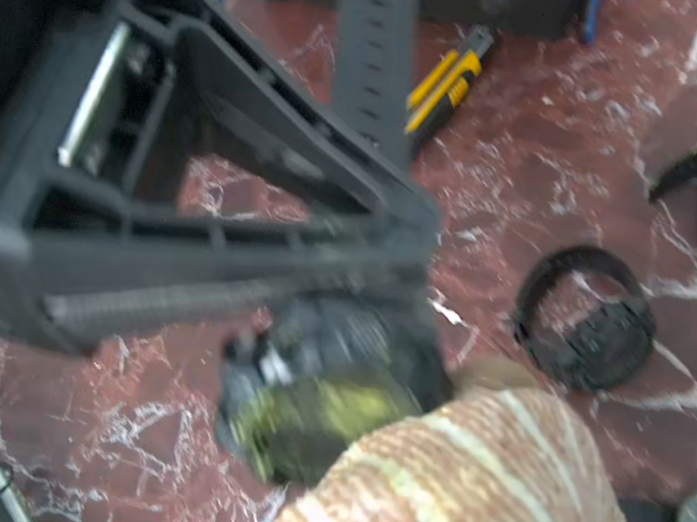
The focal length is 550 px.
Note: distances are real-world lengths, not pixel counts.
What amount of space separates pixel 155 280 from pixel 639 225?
0.327m

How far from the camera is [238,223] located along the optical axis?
0.339ft

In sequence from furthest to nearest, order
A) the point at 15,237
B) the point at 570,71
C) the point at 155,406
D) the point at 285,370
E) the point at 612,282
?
the point at 155,406
the point at 570,71
the point at 612,282
the point at 285,370
the point at 15,237

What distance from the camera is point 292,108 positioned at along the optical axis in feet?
0.378

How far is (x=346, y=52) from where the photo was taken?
5.69 inches

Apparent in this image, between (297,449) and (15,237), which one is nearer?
(15,237)

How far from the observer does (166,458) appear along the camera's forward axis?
0.410 m

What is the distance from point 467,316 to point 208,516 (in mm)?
220

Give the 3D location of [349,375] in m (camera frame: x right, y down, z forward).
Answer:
(0.000, 0.022, 0.112)

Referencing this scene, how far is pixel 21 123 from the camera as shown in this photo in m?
0.092

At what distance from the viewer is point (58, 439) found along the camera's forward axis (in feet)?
1.512

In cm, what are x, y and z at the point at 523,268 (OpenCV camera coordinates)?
(11.6, 0.5, 36.0)

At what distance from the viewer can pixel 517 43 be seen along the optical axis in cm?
43.7

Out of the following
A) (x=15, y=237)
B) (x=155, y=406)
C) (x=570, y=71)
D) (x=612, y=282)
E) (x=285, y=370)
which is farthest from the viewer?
(x=155, y=406)

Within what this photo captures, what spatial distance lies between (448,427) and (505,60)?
1.309 ft

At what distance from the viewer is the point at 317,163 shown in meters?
0.121

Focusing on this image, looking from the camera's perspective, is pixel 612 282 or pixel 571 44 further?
pixel 571 44

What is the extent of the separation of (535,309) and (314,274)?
26.5cm

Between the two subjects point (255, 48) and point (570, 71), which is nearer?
point (255, 48)

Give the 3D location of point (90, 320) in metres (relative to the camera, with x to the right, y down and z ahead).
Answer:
(-0.050, 0.011, 0.109)

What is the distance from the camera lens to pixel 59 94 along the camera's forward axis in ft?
0.309

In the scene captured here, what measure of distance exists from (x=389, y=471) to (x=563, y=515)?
2.9 cm

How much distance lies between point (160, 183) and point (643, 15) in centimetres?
41.0
